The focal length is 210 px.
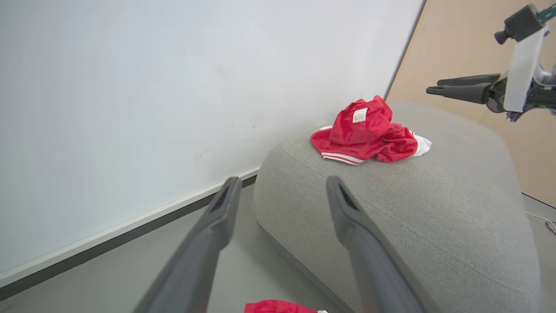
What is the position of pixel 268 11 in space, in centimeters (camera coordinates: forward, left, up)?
(55.2, 2.8, 41.1)

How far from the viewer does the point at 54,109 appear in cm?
34.3

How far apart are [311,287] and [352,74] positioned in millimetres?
958

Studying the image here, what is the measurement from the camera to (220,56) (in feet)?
1.706

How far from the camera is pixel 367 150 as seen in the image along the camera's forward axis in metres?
0.422

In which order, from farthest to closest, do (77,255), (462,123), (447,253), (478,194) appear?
(462,123) → (77,255) → (478,194) → (447,253)

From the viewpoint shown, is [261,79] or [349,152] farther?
[261,79]

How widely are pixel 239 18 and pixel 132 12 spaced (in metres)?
0.236

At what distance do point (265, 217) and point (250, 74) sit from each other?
40.5 cm

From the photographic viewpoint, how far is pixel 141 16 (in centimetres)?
37.0

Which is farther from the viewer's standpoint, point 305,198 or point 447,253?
point 305,198

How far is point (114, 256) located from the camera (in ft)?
1.753

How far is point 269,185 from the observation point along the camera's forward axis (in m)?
0.511

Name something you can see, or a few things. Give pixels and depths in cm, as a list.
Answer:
- tan panel (468, 43): 117.1 cm
- sofa (412, 209): 36.2 cm

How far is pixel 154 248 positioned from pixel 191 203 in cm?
15.9

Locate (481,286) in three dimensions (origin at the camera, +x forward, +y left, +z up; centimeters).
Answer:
(28.9, -29.3, -17.5)

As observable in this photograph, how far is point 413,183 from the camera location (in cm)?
40.2

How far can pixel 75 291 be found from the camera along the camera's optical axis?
449mm
